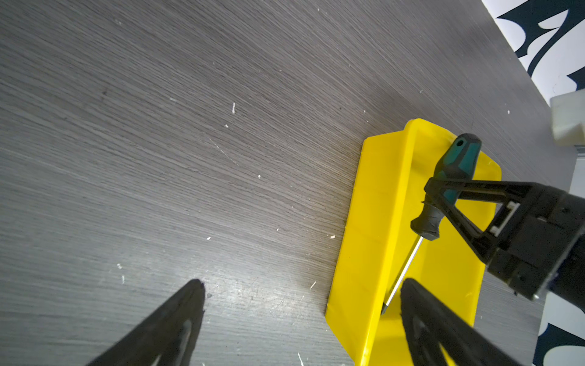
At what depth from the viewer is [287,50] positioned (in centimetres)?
21.5

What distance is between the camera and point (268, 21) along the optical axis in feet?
0.675

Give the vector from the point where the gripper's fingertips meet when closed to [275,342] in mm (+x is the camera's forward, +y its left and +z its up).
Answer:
(129, 20, -119)

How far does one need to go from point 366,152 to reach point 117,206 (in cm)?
24.9

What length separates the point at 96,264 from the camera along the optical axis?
160mm

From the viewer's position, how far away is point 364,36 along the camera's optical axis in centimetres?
25.5

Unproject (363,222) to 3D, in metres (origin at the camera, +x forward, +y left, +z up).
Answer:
(0.221, -0.075, -0.044)

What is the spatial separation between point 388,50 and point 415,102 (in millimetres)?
79

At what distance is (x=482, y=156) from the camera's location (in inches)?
9.43

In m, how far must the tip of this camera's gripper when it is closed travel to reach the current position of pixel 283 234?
0.128

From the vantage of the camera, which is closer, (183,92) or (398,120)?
(183,92)

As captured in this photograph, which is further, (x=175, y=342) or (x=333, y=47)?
(x=333, y=47)

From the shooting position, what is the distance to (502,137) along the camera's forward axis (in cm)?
40.7

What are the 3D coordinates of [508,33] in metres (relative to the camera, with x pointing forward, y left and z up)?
(0.403, -0.426, 0.270)

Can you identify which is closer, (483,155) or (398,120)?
(483,155)

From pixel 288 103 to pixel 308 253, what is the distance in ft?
0.517

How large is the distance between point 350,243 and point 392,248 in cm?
5.7

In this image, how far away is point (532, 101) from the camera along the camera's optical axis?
455 millimetres

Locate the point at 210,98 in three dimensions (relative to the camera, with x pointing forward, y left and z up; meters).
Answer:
(0.188, 0.076, 0.069)

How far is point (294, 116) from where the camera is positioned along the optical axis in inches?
8.74

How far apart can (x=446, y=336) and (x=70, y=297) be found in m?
0.239

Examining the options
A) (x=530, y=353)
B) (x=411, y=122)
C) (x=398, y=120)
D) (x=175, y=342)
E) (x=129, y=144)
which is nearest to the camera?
(x=175, y=342)

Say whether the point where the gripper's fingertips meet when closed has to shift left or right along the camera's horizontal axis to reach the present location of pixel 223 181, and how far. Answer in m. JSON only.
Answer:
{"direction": "left", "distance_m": 0.067}

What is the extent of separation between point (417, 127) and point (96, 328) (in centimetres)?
31.5

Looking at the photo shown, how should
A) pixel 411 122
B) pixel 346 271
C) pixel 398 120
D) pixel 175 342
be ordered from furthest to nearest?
pixel 398 120 > pixel 346 271 > pixel 411 122 > pixel 175 342

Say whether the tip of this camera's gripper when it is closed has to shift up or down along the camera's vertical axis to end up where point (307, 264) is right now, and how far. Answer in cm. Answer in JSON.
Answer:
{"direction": "down", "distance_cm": 4.2}

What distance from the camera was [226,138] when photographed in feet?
0.640
